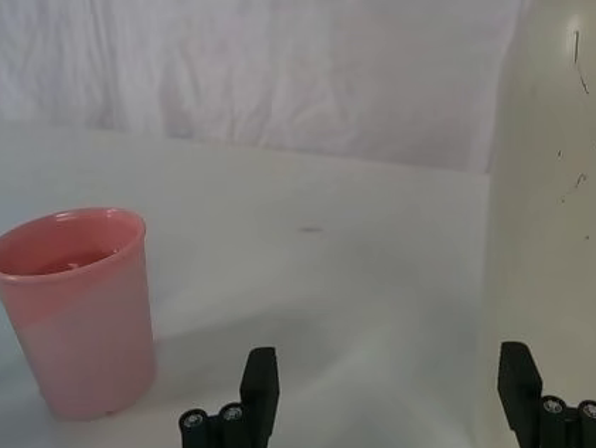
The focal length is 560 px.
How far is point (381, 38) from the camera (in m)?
0.595
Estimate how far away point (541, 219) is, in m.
0.182
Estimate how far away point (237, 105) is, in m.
0.692
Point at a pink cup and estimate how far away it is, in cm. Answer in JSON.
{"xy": [72, 311], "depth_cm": 23.3}
